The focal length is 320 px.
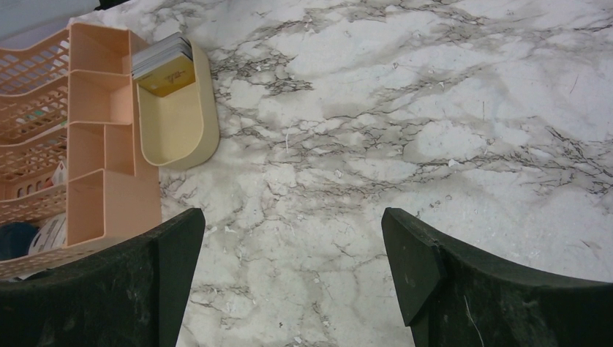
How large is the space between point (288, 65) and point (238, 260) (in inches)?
10.31

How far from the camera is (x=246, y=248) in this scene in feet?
1.286

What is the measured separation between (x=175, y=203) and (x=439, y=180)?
1.125 feet

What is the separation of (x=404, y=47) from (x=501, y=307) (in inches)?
14.56

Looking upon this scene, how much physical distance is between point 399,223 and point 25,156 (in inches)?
23.18

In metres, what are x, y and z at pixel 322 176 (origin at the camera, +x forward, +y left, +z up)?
(0.378, -0.019, -0.004)

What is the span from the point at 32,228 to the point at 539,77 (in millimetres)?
722

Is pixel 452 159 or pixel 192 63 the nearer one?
pixel 452 159

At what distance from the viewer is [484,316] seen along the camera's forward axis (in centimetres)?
6.7

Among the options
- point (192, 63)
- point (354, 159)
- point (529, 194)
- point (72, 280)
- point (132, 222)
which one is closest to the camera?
point (72, 280)

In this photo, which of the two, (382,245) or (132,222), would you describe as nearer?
(382,245)

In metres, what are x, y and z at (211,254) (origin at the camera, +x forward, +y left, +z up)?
(0.407, 0.123, -0.104)

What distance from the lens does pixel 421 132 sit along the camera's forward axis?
0.350 m

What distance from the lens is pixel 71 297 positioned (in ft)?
0.208

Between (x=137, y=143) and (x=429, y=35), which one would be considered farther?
(x=137, y=143)

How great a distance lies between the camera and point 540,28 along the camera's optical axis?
331 mm

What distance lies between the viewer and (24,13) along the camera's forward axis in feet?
0.951

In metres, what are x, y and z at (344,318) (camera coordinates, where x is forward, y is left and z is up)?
(0.337, -0.040, -0.155)

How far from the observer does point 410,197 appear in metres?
0.340

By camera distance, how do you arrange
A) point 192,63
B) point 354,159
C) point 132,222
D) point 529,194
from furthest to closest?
point 192,63 → point 132,222 → point 354,159 → point 529,194

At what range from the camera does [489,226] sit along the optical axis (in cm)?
30.9

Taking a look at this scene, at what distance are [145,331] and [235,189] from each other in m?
0.325

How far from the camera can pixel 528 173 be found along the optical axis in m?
0.307
